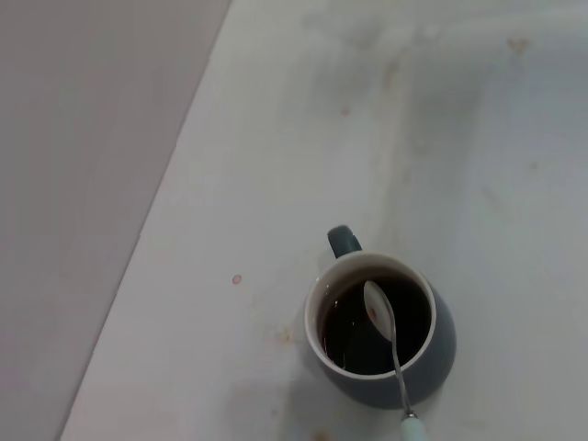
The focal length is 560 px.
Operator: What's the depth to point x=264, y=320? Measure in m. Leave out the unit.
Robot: 0.455
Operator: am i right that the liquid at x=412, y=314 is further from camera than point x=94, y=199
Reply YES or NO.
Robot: NO
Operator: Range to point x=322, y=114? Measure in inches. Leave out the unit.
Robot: 20.6
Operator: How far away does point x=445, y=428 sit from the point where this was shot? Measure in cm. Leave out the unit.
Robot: 37.8
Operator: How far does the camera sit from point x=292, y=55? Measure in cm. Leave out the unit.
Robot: 56.6
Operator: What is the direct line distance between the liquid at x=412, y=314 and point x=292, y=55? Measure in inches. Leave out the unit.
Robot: 12.1
